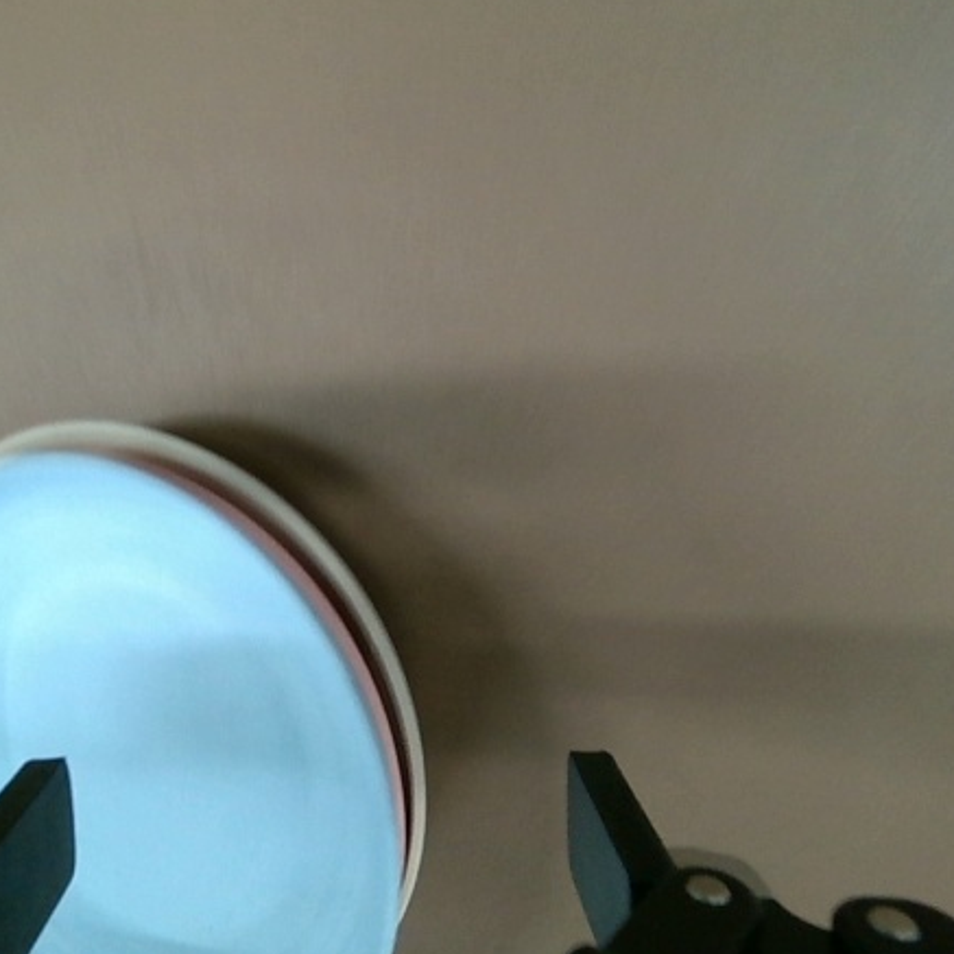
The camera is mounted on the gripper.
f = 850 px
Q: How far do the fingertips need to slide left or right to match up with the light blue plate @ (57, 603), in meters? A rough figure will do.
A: Left: 0.09 meters.
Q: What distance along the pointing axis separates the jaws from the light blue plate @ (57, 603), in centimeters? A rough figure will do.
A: 10 centimeters.
